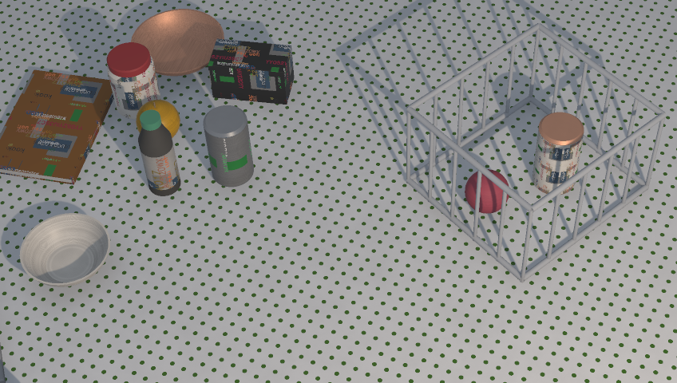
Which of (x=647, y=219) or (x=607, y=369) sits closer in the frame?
(x=607, y=369)

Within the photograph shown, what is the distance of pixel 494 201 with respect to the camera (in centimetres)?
185.4

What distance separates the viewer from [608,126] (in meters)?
2.003

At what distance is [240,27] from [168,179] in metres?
0.386

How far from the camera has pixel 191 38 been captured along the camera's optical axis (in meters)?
2.163

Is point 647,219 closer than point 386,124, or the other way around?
point 647,219

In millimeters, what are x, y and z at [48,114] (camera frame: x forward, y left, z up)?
(2048, 473, 126)

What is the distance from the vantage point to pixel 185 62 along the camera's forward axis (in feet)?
6.975

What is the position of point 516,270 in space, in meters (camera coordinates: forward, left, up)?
(1.815, -0.257, -0.115)

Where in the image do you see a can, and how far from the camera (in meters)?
(557, 151), 1.835 meters

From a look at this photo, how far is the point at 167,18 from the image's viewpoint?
2.164 metres

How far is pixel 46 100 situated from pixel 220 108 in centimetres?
35.2

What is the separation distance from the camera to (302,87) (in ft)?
6.836

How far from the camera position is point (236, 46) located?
2043mm

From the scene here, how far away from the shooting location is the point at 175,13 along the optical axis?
7.097 feet

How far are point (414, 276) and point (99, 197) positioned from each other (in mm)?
509

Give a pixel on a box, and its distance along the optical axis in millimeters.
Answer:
(251,71), 2012 millimeters

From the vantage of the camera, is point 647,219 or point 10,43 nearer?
point 647,219

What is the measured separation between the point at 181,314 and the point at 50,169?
35.3 centimetres
